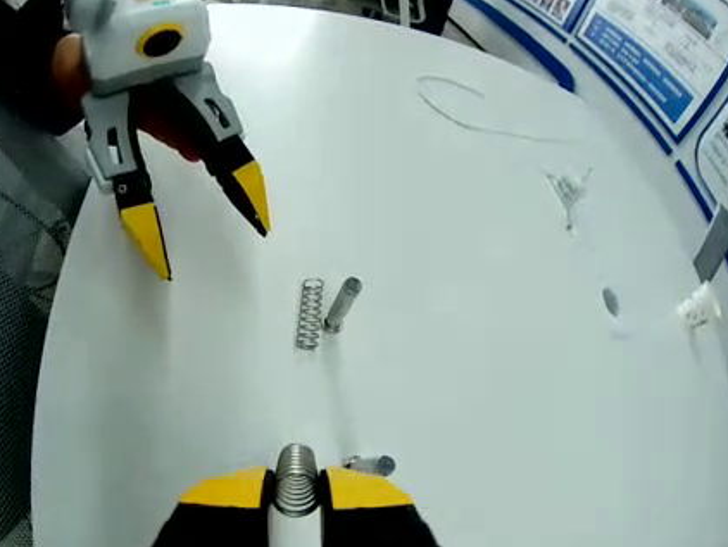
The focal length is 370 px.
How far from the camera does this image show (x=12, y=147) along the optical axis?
7.10 inches

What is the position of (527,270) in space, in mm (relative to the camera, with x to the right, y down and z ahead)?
(178, -6, 367)

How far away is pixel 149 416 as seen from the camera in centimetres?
19.0

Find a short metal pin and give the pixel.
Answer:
[370, 465]

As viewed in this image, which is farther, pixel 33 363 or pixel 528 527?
pixel 528 527

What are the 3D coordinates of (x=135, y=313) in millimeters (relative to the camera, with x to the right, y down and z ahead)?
(-162, 27, 222)

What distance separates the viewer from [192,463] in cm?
18.5

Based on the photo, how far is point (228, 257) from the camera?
26.8cm

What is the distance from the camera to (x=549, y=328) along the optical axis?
13.22 inches

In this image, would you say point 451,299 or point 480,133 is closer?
point 451,299

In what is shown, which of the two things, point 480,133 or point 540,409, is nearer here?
point 540,409

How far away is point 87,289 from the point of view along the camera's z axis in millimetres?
217

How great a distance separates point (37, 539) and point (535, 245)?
53.8cm

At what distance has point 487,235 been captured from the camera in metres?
0.373

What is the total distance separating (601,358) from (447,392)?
22.4 centimetres

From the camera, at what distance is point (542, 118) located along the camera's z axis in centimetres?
63.7

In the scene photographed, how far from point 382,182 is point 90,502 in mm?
374

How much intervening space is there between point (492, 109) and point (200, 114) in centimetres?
52.3
